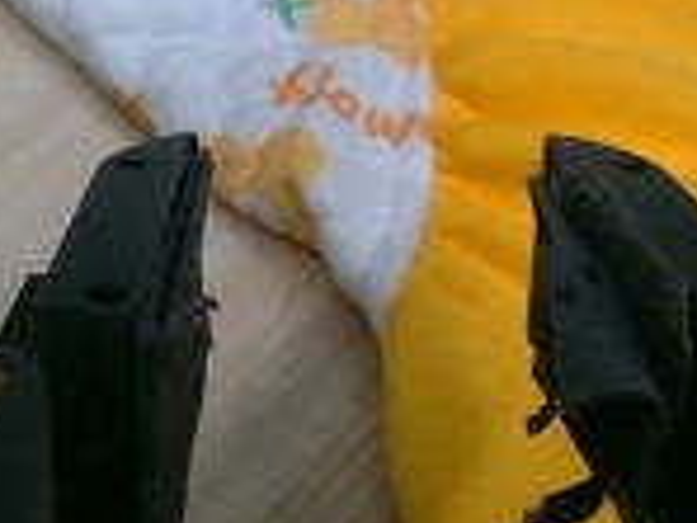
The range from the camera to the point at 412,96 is 145 mm.
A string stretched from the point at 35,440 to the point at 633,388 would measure 43 mm.
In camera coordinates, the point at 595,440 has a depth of 81 mm.
